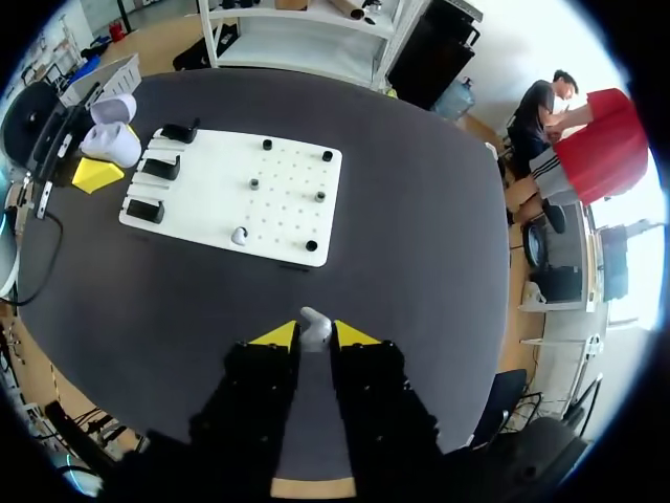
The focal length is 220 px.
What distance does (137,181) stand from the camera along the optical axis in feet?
0.742

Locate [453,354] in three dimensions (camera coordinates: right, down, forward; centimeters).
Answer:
(20.3, 17.0, 26.5)

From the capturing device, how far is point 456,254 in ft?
0.972

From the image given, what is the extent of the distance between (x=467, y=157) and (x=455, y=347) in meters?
0.352

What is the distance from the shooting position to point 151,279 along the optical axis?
0.215 m

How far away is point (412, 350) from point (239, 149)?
35.6cm

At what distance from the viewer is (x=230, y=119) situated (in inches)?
10.82

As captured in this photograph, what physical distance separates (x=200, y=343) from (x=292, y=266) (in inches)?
5.81

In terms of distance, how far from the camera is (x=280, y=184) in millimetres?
262

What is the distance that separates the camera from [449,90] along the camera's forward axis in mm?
1070

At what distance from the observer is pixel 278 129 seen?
0.284 metres

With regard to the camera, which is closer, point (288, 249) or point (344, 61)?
point (288, 249)

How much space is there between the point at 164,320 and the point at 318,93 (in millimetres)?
407

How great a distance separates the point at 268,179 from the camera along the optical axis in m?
0.260

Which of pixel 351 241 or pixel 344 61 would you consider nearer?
pixel 351 241

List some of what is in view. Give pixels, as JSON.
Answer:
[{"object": "small white earbud", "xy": [314, 323]}]

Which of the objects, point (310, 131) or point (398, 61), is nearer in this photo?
point (310, 131)

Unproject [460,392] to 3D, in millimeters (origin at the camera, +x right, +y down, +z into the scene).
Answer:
(233, 250, 255)
